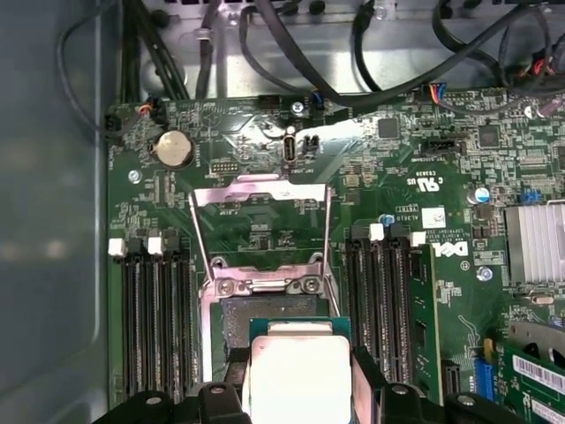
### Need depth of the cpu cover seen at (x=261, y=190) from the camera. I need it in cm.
About 15.0 cm.

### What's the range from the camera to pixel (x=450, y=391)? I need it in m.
The camera is 0.180 m from pixel (x=450, y=391).

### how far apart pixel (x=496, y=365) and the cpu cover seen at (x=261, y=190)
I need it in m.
Straight line: 0.149 m.

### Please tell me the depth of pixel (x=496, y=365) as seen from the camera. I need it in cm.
Its depth is about 17.6 cm.

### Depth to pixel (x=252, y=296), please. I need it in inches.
That's 7.5 in.

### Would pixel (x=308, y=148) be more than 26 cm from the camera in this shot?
No

